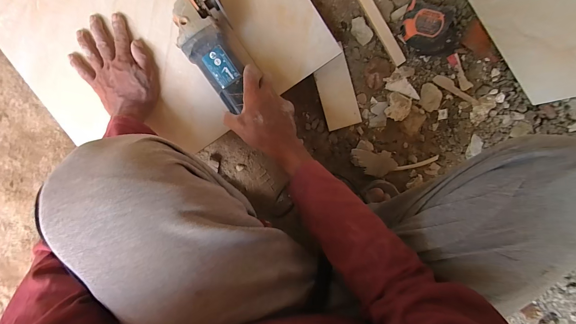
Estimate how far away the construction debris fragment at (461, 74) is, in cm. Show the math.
Endpoints: (450, 54), (468, 89)
Real size ≈ 8.4 cm
Size in the image = sqrt((468 - 450)^2 + (89 - 54)^2) = 39 px
Focal length ≈ 260 px
Depth = focal length * real size / size in the image = 260 * 8.4 / 39 = 56.0 cm
